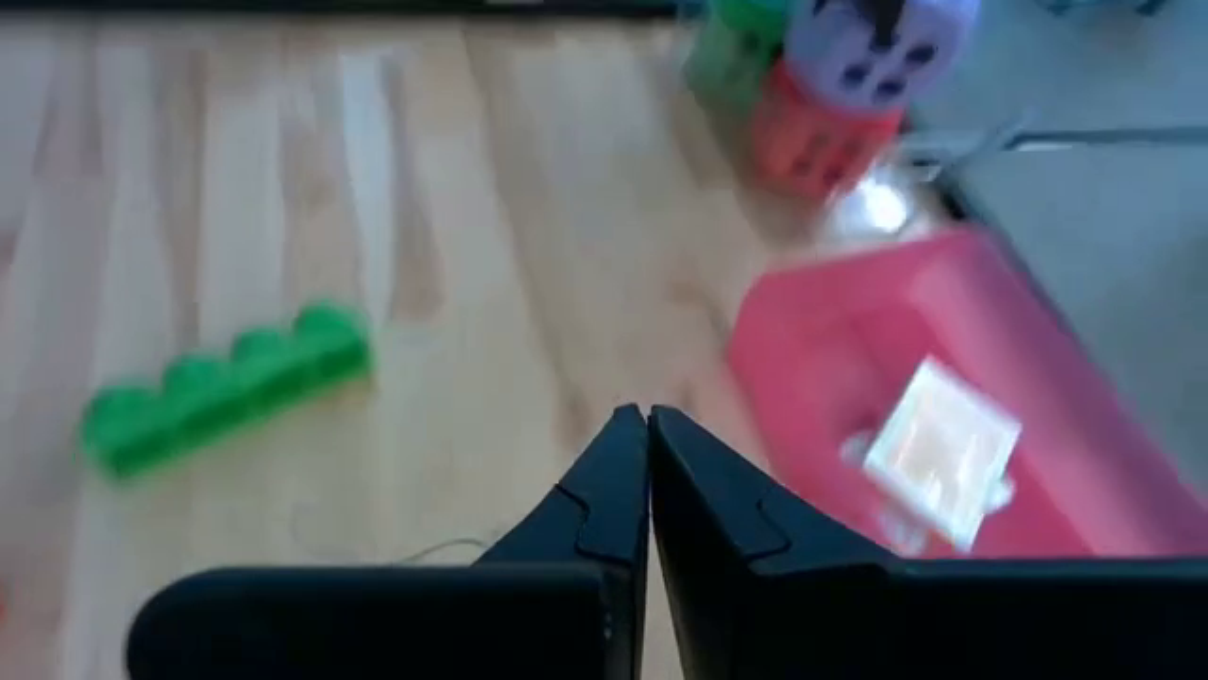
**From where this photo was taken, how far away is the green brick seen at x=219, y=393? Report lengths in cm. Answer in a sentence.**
The image puts the green brick seen at x=219, y=393 at a depth of 28.6 cm.

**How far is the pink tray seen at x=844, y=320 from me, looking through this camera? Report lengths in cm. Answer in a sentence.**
The pink tray seen at x=844, y=320 appears at a camera distance of 42.2 cm.

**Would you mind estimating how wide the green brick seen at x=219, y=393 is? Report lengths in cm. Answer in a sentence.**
The true width of the green brick seen at x=219, y=393 is 3.7 cm.

